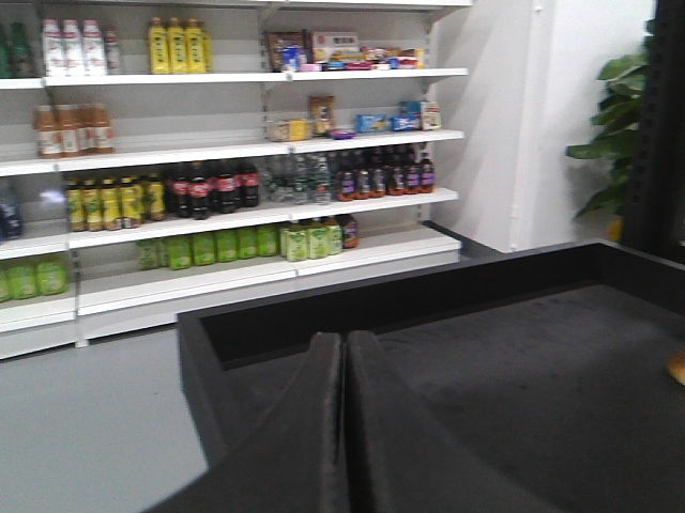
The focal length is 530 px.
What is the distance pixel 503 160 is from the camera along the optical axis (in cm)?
252.5

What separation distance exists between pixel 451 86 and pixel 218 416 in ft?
8.560

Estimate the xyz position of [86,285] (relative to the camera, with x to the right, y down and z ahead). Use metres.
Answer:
(-1.047, 0.188, 2.213)

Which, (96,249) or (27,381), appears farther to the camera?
(96,249)

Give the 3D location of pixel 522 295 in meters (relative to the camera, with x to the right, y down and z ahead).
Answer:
(0.293, 0.088, 0.846)

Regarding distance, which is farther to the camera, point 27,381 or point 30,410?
point 27,381

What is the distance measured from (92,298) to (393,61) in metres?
1.607

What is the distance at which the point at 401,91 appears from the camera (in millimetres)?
2722

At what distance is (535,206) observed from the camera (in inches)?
96.21

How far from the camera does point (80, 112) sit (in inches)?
80.35

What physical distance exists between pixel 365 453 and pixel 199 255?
238.5 cm

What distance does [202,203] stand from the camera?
2.207 m

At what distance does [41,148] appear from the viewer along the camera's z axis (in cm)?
198.1

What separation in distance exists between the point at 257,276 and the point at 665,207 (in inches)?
66.97

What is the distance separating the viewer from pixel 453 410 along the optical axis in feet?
1.896

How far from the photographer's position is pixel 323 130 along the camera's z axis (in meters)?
2.470

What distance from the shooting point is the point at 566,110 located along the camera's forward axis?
2.323 m

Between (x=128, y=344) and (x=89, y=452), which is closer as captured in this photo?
(x=89, y=452)

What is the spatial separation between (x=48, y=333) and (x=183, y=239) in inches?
24.88

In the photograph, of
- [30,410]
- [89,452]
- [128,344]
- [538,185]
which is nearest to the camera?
[89,452]

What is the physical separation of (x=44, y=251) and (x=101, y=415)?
692 millimetres

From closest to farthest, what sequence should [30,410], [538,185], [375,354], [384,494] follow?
[384,494], [375,354], [30,410], [538,185]

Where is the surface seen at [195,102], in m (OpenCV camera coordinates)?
(-0.629, -0.608, 2.326)
